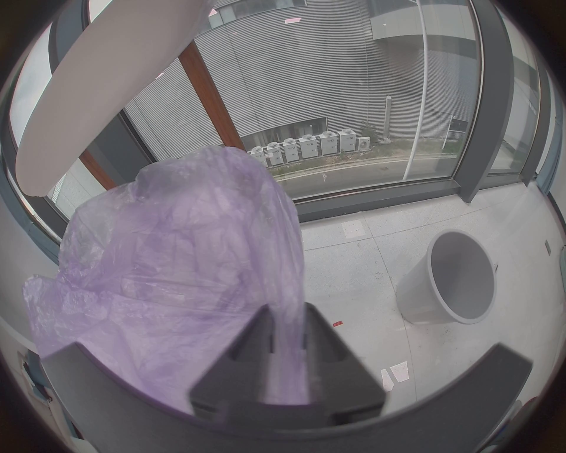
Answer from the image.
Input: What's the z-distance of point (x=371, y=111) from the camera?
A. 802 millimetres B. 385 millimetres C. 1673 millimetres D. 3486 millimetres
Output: B
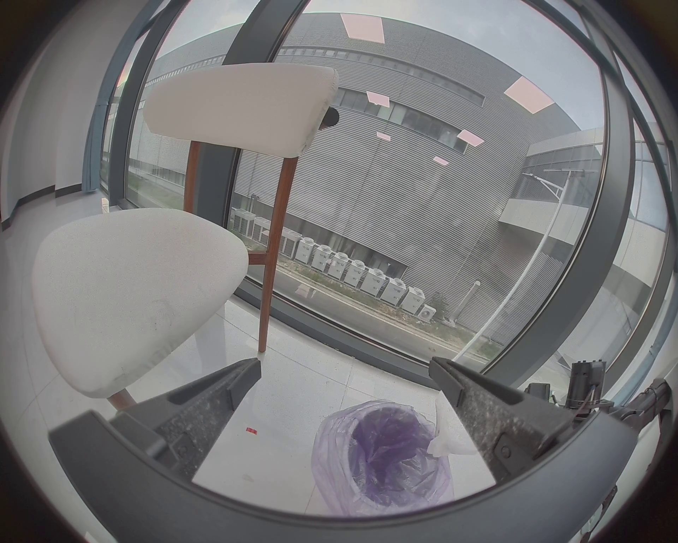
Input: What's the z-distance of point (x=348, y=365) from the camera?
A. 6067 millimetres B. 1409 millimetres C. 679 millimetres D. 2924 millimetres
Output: C
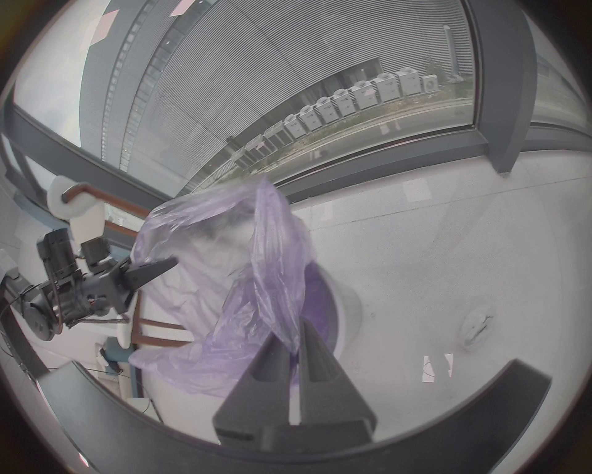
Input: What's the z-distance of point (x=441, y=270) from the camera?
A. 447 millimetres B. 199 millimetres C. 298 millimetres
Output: C
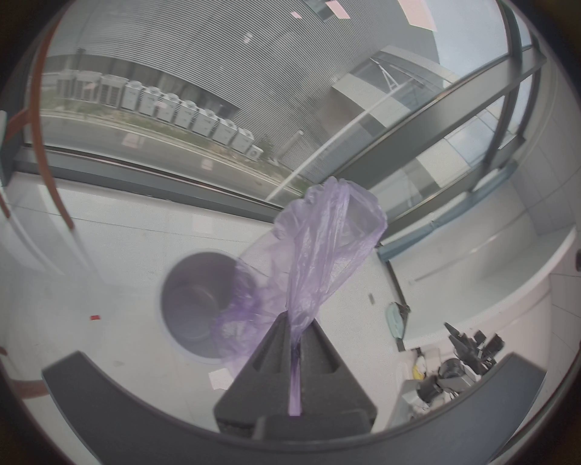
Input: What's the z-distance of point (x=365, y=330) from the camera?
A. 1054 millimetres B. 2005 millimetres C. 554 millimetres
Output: A
